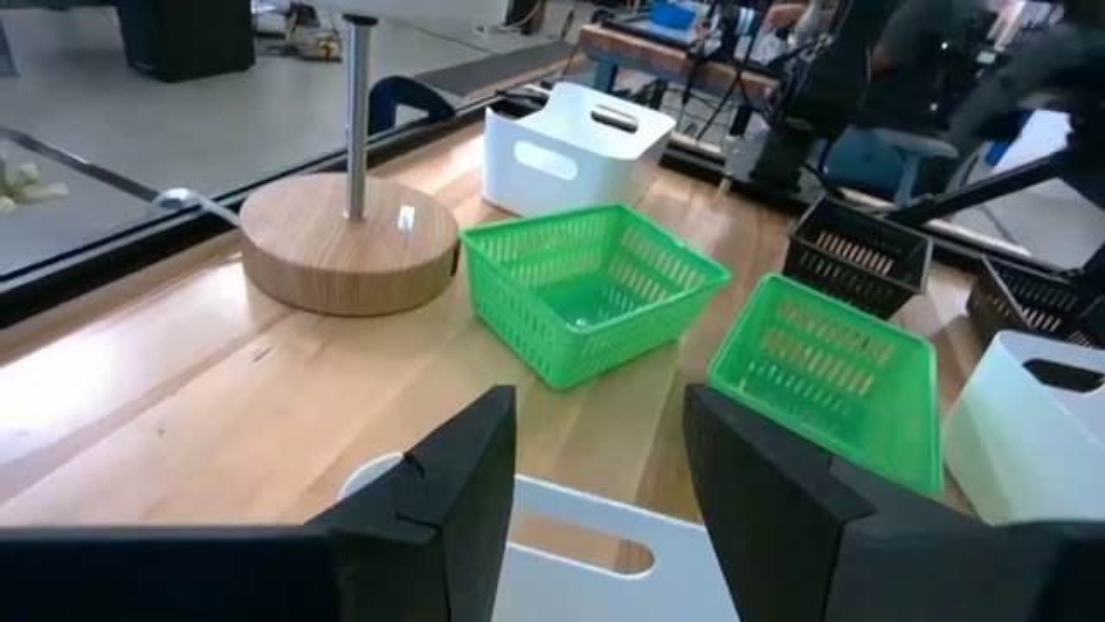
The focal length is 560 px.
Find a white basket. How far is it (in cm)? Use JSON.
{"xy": [565, 163], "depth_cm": 46.7}
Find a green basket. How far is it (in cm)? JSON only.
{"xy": [593, 285], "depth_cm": 43.9}
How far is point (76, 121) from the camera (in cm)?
240.4
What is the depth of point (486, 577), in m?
0.08
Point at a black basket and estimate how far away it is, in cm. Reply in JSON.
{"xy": [884, 249], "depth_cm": 55.9}
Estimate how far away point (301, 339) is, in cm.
32.3
